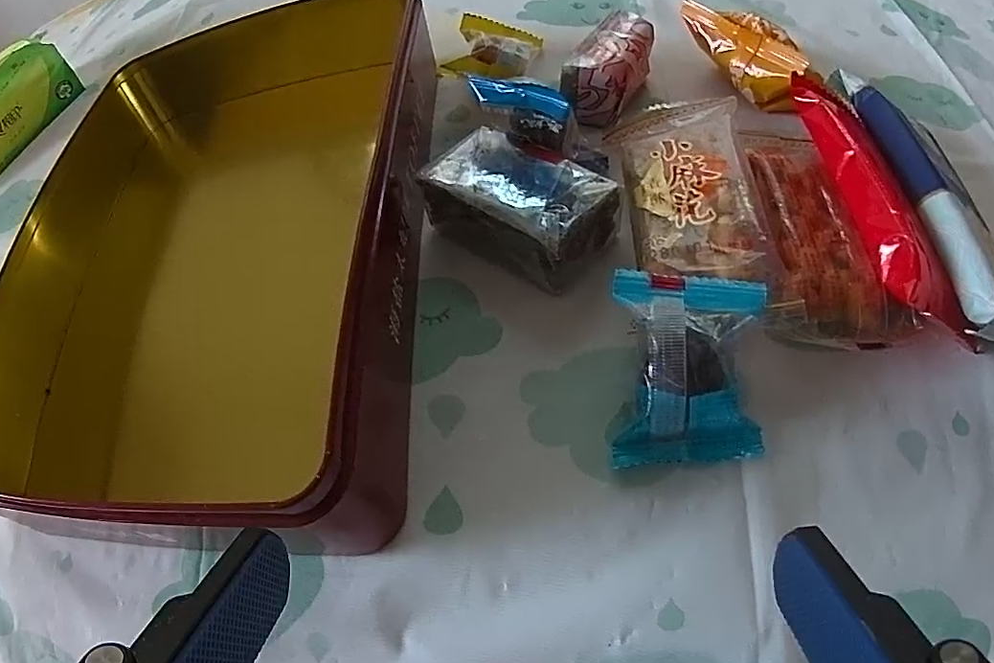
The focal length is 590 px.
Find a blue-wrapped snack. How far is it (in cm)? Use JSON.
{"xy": [688, 316], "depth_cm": 15.8}
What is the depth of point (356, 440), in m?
0.131
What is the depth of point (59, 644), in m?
0.149
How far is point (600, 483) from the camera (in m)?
0.167
